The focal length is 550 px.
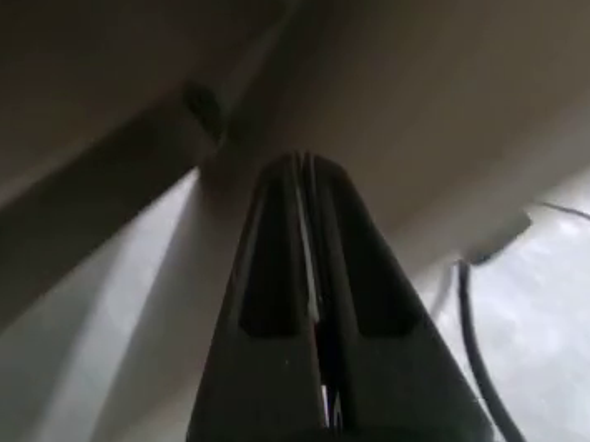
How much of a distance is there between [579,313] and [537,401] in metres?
0.27

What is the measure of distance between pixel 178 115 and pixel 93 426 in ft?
1.30

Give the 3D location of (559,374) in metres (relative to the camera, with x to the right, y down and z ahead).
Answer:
(0.504, 0.293, 1.076)

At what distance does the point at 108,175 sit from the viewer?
61.2 cm

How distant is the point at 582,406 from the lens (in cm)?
105.6

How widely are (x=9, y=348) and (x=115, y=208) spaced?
22.4cm

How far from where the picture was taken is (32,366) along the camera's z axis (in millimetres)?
639

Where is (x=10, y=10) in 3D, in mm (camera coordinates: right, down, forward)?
(-182, -135, 330)

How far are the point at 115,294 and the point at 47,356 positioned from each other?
0.12 meters

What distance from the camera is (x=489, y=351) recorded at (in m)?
1.03

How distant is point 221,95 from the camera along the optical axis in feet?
2.12

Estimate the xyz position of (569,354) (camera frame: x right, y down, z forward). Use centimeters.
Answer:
(54.2, 26.4, 111.4)

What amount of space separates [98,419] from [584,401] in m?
0.89

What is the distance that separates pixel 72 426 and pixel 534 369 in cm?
83.0

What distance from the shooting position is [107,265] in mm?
760

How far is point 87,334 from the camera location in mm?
691

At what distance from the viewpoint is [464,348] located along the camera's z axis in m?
1.02

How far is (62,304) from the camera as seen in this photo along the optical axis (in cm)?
70.0
